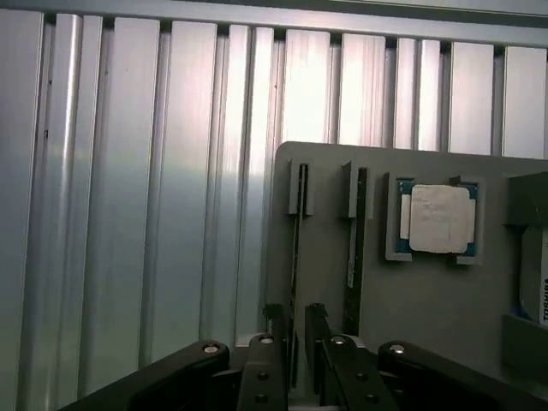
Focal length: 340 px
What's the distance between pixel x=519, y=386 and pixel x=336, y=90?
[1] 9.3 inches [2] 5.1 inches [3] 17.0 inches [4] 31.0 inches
1
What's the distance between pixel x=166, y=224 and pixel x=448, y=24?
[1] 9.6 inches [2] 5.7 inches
1
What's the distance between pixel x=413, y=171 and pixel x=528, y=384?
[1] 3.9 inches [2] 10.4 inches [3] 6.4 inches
3
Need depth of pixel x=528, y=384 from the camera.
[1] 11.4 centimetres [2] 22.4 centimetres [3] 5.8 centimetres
2
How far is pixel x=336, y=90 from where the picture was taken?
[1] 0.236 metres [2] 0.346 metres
1
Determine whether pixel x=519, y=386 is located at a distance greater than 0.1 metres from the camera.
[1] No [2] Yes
2
